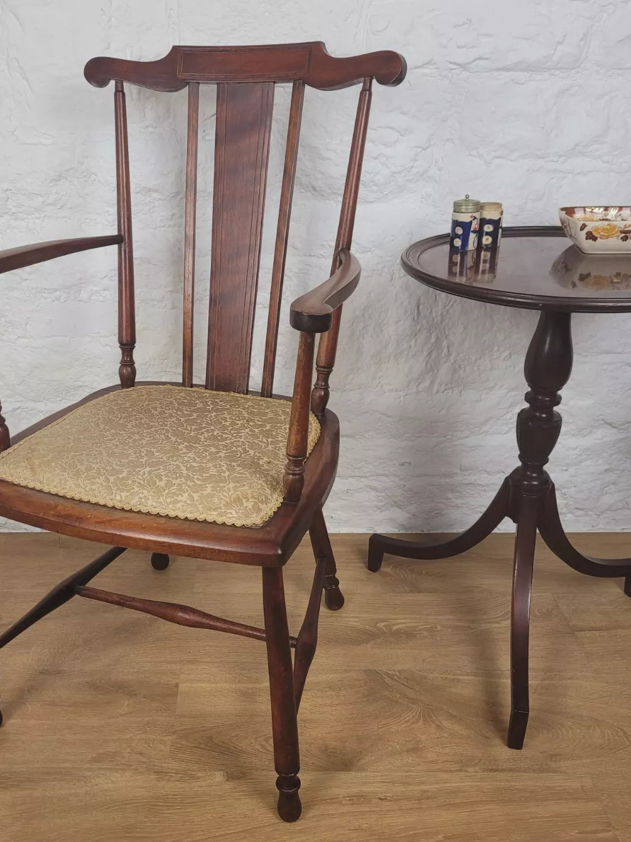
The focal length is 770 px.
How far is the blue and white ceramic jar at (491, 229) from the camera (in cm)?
143.6
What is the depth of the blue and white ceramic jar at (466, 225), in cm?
142.9
